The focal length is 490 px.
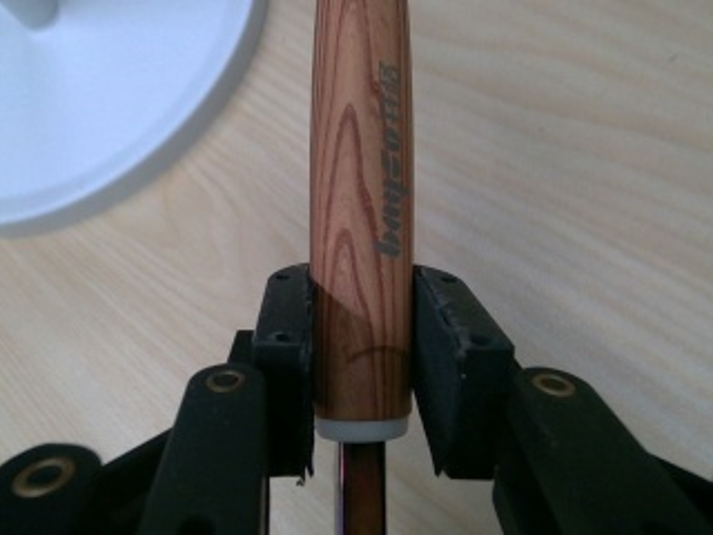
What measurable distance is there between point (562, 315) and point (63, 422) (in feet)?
0.558

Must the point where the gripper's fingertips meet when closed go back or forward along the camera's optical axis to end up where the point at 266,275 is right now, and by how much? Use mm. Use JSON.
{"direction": "forward", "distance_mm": 56}

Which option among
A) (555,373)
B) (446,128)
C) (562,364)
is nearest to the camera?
(555,373)

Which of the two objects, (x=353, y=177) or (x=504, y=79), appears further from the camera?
(x=504, y=79)

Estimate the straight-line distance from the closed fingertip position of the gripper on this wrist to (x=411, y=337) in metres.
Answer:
0.024

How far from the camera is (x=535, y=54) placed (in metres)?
0.181

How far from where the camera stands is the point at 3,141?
0.190m

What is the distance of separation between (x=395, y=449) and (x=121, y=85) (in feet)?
0.569

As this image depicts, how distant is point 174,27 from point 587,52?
159 mm

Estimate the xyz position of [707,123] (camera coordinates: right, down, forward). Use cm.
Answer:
(11.2, -4.6, 16.4)

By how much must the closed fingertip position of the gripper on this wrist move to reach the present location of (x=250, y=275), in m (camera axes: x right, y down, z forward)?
(-0.036, -0.004, 0.057)

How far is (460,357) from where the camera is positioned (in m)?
0.072

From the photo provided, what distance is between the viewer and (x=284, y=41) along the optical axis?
198 millimetres

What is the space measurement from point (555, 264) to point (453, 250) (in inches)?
1.23

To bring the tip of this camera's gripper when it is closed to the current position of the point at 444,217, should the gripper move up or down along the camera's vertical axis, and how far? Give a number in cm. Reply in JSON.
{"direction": "up", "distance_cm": 2.3}

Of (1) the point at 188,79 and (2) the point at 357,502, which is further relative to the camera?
(1) the point at 188,79

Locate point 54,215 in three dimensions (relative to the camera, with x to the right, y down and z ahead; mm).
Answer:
(-117, -20, 178)

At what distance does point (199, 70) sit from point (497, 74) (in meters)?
0.113

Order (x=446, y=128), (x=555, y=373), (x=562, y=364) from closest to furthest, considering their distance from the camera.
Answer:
(x=555, y=373) → (x=562, y=364) → (x=446, y=128)

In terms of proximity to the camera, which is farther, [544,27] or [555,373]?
[544,27]

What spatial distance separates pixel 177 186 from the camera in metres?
0.184

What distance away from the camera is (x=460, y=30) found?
188mm

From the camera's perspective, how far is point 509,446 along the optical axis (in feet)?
0.238

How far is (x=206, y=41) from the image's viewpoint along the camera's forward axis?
18.9 cm

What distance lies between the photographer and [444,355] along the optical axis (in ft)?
0.254

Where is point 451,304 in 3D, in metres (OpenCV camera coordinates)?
(0.016, 0.006, 0.084)
